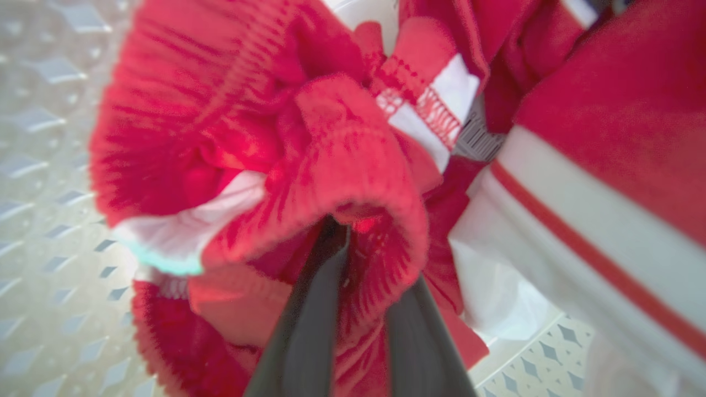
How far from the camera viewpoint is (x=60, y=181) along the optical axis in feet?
0.40

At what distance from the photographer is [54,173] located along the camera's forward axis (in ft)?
0.39

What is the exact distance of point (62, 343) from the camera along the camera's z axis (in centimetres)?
14.6

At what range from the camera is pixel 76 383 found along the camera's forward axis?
155 millimetres

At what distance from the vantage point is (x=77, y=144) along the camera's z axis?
11.7cm

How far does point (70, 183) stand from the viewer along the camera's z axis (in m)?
0.12
